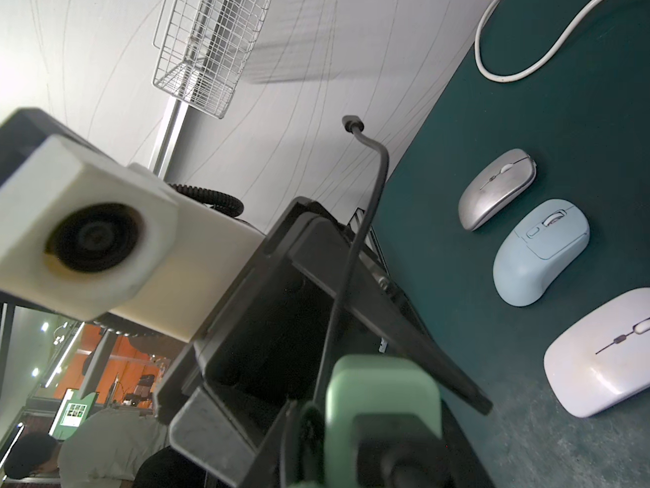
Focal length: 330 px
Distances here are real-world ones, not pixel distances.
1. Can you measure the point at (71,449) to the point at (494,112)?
Close to 215.6cm.
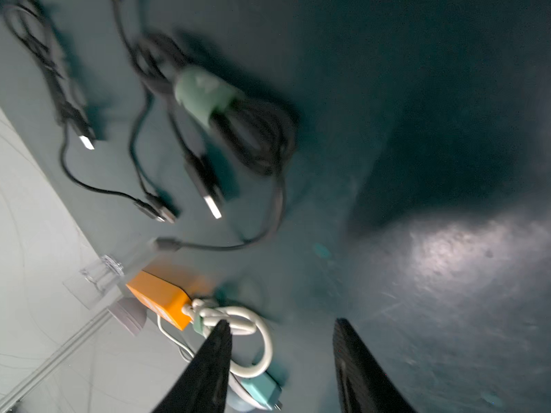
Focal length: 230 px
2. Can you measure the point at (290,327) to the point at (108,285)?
Close to 55.3cm.
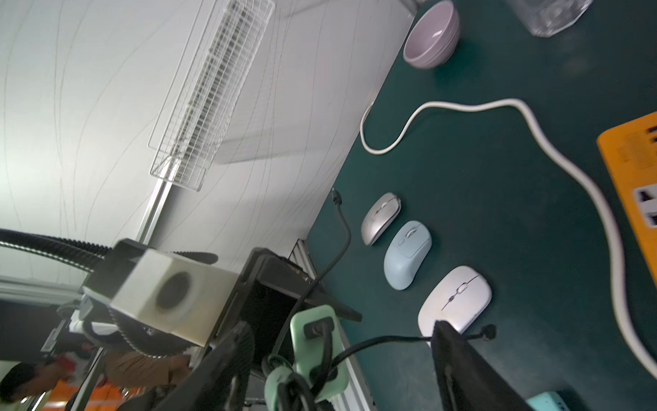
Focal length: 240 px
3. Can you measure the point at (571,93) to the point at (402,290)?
Close to 33.8cm.
